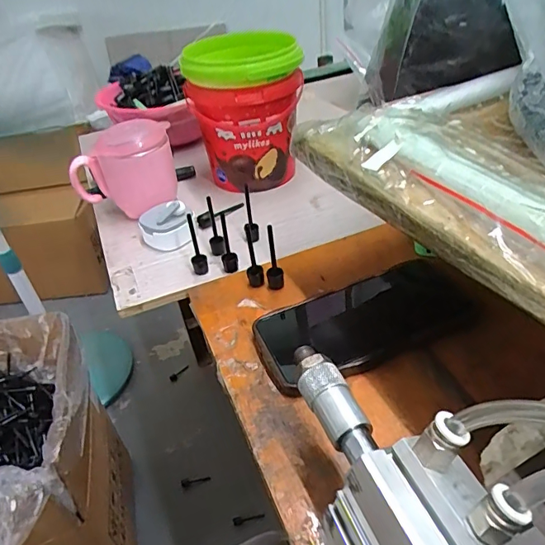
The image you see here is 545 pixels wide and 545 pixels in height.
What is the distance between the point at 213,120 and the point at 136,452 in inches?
34.89

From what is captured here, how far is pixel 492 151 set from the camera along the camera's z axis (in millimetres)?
279

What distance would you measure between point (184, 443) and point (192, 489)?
0.114 meters

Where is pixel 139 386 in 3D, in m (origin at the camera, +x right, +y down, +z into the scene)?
(-0.362, 0.310, 1.280)

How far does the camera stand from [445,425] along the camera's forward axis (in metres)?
0.181

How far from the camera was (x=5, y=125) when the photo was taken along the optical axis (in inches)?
59.94

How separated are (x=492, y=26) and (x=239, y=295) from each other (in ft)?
1.025

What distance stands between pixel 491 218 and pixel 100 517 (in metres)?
0.797

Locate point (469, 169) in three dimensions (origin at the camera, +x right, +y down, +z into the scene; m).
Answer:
(0.105, -0.055, 0.250)

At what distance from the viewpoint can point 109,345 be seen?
1.358 meters

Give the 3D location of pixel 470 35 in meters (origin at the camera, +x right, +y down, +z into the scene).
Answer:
(0.169, -0.202, 0.400)

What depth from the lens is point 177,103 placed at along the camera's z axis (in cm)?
64.2

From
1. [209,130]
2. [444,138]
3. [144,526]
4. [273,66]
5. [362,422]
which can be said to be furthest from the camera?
[144,526]

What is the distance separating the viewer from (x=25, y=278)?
1100 millimetres

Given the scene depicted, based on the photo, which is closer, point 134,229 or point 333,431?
point 333,431

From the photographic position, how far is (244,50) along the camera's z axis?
59.5cm

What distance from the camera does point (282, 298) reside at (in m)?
0.416

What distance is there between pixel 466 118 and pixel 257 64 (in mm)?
237

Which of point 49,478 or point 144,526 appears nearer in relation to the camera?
point 49,478

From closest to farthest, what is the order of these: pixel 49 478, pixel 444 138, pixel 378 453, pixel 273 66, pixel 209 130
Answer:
pixel 378 453 < pixel 444 138 < pixel 273 66 < pixel 209 130 < pixel 49 478

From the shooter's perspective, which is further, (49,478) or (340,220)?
(49,478)

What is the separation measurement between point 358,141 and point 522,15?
0.116 meters

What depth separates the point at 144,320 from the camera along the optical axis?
1.390 meters
